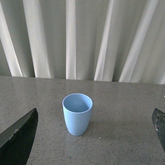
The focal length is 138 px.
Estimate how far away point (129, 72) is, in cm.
63.1
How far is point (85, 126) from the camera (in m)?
0.369
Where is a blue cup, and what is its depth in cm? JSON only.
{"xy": [77, 114], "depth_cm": 32.7}
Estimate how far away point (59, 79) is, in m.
0.669
